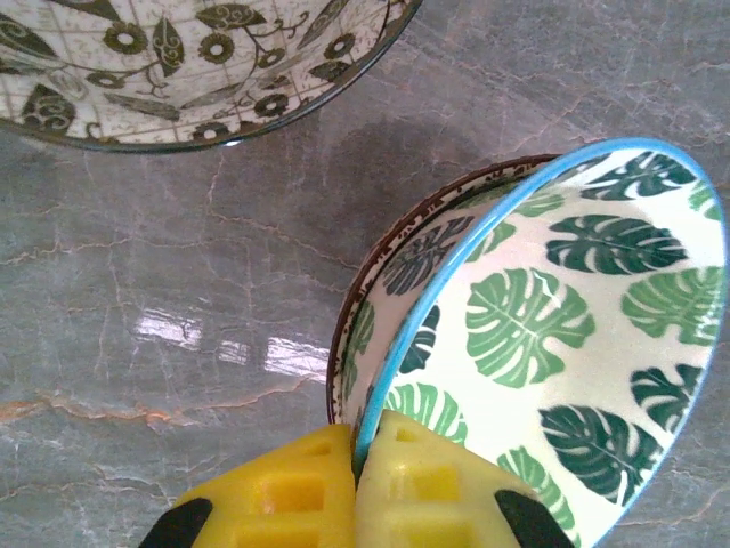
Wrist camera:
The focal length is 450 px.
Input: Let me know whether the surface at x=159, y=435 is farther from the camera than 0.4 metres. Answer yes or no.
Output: no
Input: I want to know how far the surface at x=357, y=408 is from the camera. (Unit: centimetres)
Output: 8.0 centimetres
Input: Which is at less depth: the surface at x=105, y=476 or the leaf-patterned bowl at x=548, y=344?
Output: the leaf-patterned bowl at x=548, y=344
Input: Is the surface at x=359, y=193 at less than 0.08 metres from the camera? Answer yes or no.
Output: no
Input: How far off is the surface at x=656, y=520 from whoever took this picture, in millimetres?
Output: 257 millimetres
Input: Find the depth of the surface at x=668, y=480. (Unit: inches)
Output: 9.7 inches
